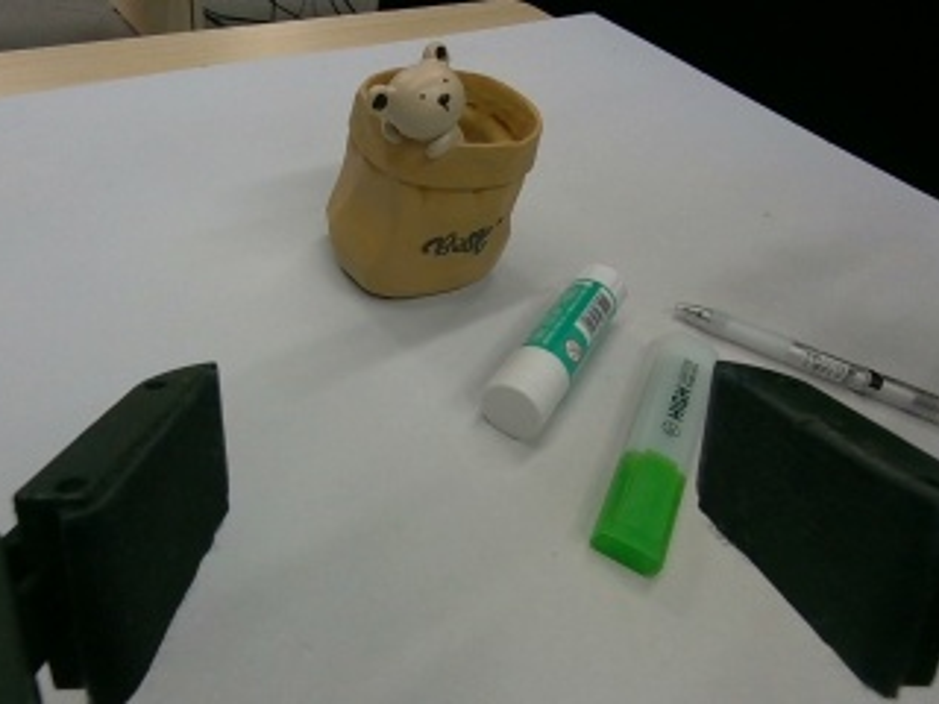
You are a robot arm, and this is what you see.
**Check whether the width of the pot at x=432, y=183 is under 10 cm. Return a boolean.**
true

**Please tell me whether the pot at x=432, y=183 or the pen at x=831, y=368 is farther from the camera.**
the pen

**how far apart the pen at x=831, y=368 and the glue stick at x=556, y=353
Measure in cm.**
14.8 cm

**Please report the distance between the lens and the glue stick at x=556, y=353. Measure in cm.**
24.8 cm

